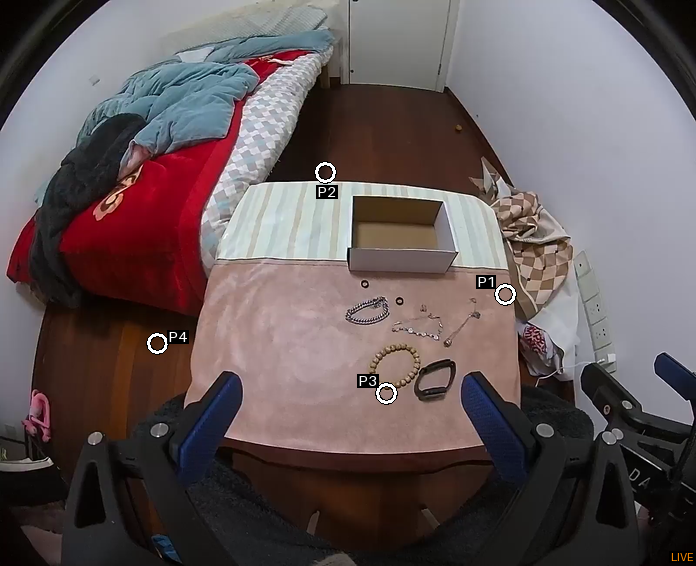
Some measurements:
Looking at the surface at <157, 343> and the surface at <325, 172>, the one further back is the surface at <325, 172>.
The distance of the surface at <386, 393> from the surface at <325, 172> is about one hundred seventeen centimetres.
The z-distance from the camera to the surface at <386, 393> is thirty-eight centimetres.
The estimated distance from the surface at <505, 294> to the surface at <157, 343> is one hundred fourteen centimetres.
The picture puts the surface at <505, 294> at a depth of forty-five centimetres.
